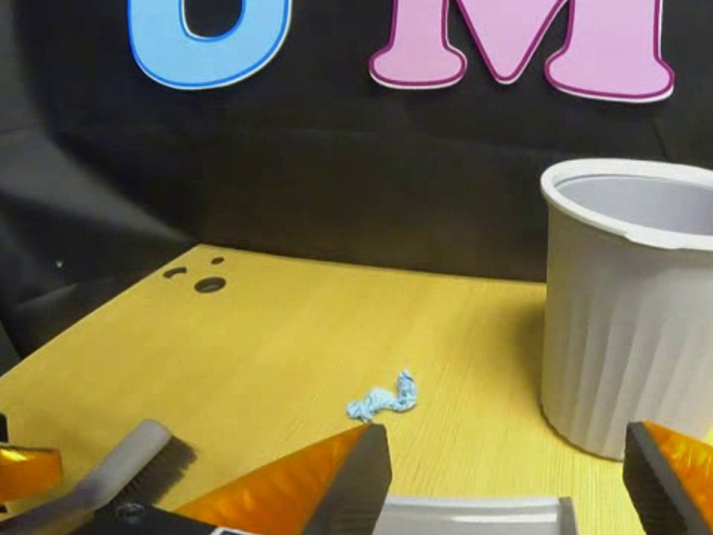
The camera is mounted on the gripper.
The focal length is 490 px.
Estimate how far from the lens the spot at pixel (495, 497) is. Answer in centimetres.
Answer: approximately 32.2 centimetres
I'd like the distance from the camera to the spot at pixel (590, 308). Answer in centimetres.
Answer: approximately 28.4 centimetres
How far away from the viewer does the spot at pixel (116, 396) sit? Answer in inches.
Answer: approximately 19.2 inches
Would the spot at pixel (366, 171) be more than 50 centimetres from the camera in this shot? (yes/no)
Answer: yes
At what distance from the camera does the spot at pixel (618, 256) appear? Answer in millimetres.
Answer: approximately 248 millimetres
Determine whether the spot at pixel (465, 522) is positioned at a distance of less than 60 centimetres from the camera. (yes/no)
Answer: yes
